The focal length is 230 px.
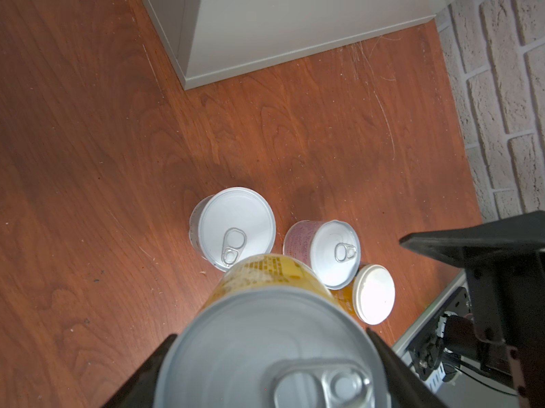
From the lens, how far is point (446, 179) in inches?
19.35

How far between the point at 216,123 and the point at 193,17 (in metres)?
0.11

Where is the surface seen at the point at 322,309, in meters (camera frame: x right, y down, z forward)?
(0.016, 0.033, 0.075)

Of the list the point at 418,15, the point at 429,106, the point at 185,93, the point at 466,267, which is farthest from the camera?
the point at 429,106

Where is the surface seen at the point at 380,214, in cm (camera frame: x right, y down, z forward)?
(18.5, 1.8, 39.3)

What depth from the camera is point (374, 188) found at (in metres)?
0.39

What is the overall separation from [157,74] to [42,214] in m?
0.16

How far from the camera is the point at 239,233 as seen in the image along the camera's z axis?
21.6 cm

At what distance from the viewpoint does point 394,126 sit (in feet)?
1.39

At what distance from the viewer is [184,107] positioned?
258 mm

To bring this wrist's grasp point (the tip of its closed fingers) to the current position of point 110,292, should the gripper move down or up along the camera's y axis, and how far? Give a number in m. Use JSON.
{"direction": "down", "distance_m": 0.025}

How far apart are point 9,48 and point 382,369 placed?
1.098 ft

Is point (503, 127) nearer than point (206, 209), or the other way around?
point (206, 209)

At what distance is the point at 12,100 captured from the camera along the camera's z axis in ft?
0.64

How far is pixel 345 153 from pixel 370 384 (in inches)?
13.00

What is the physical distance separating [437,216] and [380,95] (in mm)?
257

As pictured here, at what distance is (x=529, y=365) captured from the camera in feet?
0.46

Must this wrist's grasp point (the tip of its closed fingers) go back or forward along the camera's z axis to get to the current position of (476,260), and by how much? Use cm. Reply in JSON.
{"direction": "forward", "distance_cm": 7.6}

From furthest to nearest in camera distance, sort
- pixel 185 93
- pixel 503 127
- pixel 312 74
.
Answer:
pixel 503 127 → pixel 312 74 → pixel 185 93

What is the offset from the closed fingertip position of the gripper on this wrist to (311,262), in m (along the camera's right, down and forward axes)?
(0.044, 0.006, 0.157)

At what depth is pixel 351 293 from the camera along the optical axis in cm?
26.7

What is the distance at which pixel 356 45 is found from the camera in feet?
1.28

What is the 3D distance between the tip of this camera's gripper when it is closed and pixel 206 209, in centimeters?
13.2

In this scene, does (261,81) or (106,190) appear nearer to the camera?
(106,190)

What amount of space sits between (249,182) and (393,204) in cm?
27.4

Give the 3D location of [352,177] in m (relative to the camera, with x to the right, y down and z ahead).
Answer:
(0.128, -0.039, 0.368)

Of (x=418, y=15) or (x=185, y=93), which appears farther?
(x=418, y=15)
